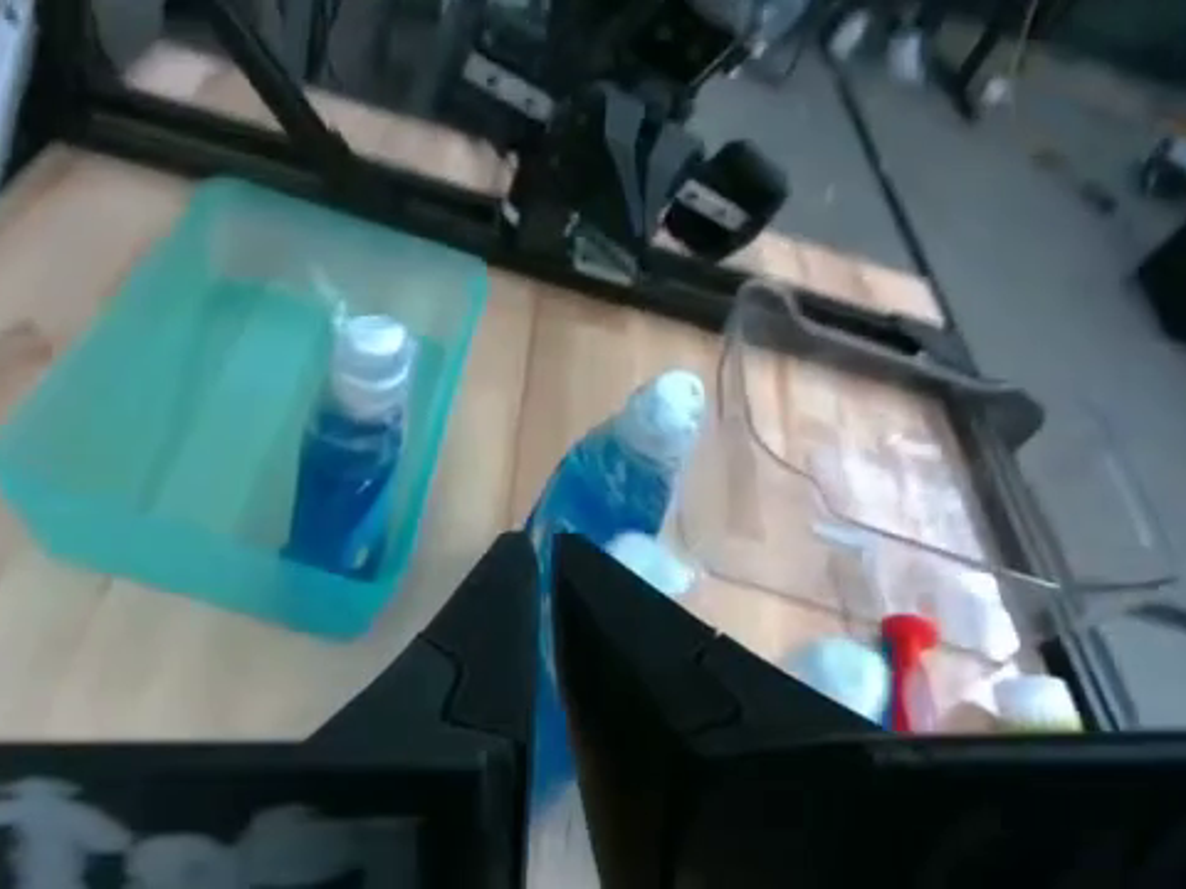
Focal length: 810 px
Does the bottle near (352, 443) fit in 0.7 inches of space side to side?
Answer:
No
Say the depth of the bottle near (352, 443). Tell me briefly.
Answer:
12.3 inches.
